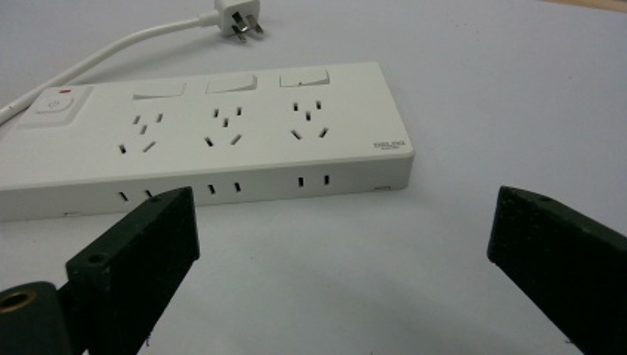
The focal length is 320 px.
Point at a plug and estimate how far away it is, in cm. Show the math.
Position in the image: (235, 25)
Opposite edges: (218, 21), (258, 21)
Size in pixels = 258 − 218 = 40 px
Real size ≈ 3.4 cm
Distance from the camera = focal length × real size ÷ size in pixels = 320 × 3.4 ÷ 40 = 27.2 cm
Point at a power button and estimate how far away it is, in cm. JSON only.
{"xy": [55, 104], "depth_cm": 18.5}
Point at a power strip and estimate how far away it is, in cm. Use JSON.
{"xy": [284, 133], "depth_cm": 16.4}
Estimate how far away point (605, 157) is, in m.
0.174
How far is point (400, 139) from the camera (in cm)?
15.8
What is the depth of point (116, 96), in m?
0.191
